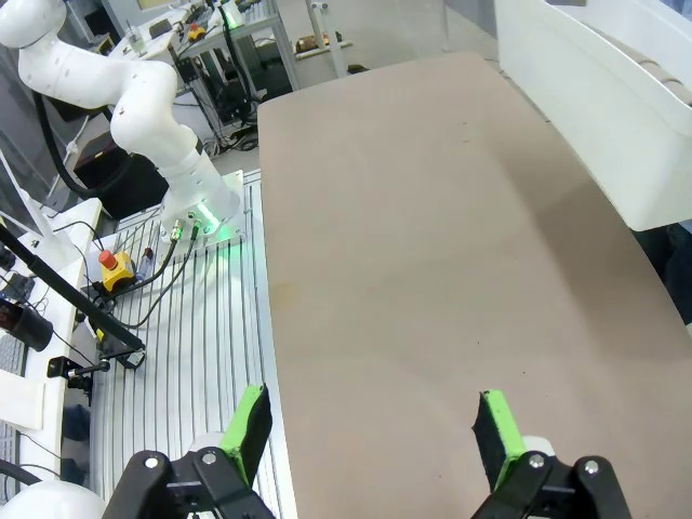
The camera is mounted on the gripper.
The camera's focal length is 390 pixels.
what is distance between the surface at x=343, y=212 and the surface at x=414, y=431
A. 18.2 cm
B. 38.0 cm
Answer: B
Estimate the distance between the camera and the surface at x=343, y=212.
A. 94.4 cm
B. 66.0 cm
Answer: B
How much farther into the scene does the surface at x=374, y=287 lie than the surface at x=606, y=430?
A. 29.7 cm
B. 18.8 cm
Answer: B
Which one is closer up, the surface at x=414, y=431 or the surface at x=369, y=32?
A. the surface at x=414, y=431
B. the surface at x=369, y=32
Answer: A
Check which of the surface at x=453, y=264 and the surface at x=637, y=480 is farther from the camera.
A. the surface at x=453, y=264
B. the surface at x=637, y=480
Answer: A
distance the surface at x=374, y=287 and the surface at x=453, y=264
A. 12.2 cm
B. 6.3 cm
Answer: A
